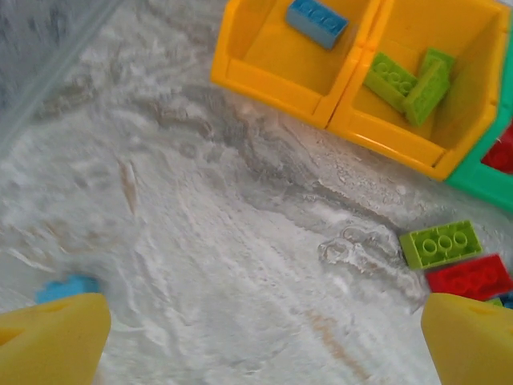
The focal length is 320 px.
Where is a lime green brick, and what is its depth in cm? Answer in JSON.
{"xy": [447, 244], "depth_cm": 28.2}
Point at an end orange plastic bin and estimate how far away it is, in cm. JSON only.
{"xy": [264, 60], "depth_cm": 34.5}
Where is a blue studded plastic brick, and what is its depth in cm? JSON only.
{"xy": [309, 16], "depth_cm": 34.3}
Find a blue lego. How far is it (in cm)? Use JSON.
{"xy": [56, 290], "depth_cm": 22.2}
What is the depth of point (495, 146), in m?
0.31
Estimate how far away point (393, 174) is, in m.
0.32
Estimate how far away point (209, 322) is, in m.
0.26
